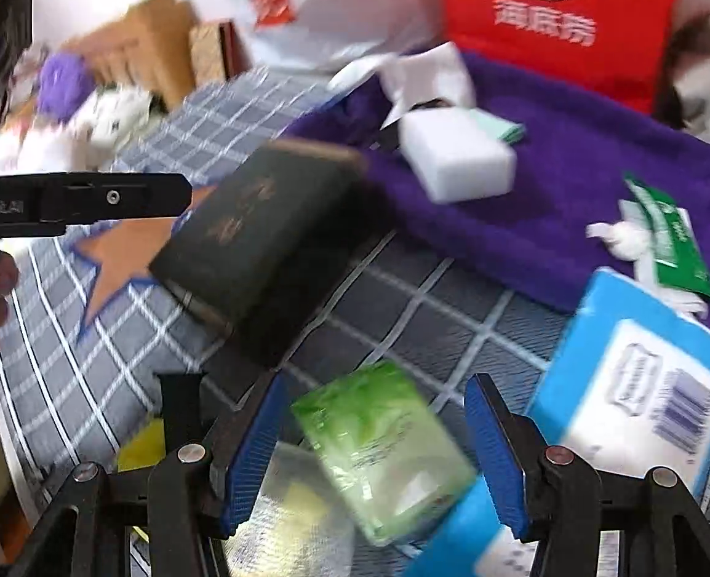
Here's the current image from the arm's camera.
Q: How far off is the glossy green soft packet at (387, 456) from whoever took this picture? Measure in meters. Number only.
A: 0.142
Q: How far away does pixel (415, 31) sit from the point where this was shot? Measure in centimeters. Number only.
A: 34.2
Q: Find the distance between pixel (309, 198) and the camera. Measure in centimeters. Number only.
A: 19.3
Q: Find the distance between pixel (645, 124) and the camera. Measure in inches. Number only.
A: 9.2
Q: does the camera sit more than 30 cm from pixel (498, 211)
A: No
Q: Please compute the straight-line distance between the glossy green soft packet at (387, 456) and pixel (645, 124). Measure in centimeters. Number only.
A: 32.9
